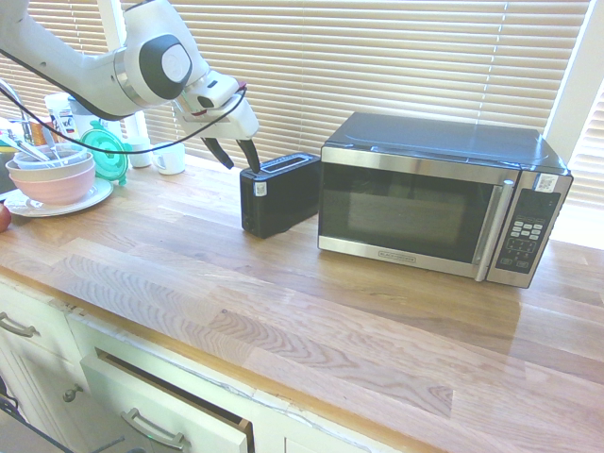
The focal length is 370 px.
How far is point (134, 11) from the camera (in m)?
0.552
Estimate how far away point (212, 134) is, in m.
0.739
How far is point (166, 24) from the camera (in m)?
0.569
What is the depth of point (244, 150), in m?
0.734
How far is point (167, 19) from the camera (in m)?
0.571
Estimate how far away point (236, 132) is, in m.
0.688
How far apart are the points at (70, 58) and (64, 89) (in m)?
0.045
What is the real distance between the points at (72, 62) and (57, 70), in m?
0.030
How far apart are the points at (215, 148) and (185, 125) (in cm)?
7.5
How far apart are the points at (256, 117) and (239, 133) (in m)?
0.043
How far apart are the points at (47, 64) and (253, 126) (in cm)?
31.0
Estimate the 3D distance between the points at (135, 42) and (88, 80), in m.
0.097
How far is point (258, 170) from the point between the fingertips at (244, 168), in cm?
4.9
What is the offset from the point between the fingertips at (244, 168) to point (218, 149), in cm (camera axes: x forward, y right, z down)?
-1.6, -5.4, -3.8
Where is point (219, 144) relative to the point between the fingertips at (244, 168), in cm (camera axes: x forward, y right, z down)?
-1.6, -5.2, -4.8
